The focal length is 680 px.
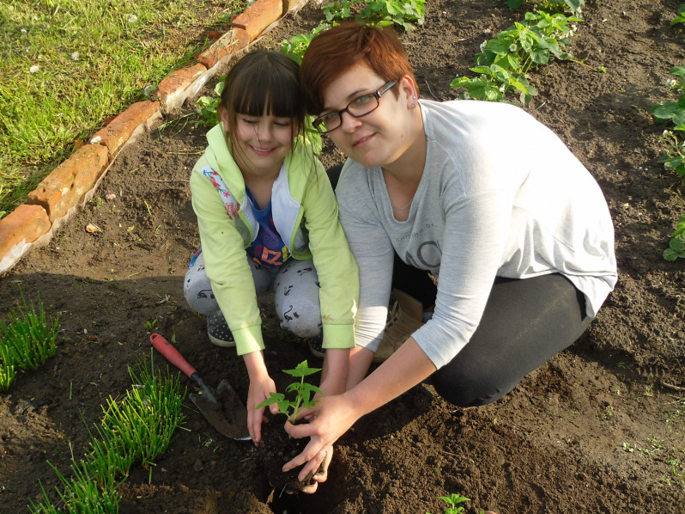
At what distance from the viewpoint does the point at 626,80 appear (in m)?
3.85

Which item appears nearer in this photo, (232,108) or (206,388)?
(232,108)

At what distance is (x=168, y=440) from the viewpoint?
7.10 feet

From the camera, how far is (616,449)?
235 centimetres

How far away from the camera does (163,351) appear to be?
2434mm

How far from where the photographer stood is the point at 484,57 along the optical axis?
12.7 ft

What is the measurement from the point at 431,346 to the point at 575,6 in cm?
307

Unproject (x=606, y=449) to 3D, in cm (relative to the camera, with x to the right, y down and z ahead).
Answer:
(90, 66, 235)

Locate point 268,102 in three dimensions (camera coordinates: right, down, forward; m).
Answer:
(-0.22, -0.45, 1.95)

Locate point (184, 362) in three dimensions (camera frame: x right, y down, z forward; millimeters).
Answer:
(-565, 376, 2408)

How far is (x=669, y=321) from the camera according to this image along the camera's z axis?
2.75 m

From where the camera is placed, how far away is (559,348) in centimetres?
227

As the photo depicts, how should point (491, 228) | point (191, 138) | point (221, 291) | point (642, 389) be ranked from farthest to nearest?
1. point (191, 138)
2. point (642, 389)
3. point (221, 291)
4. point (491, 228)

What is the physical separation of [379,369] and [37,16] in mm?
3635

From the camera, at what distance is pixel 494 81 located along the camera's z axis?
3485 mm

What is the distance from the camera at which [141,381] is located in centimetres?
240

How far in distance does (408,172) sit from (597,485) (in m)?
1.17

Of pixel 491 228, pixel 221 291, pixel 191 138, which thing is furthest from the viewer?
pixel 191 138

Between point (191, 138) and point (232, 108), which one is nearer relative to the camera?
point (232, 108)

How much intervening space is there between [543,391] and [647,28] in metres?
2.84

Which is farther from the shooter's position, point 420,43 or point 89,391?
point 420,43

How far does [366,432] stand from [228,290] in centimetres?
69

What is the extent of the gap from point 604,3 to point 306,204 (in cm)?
329
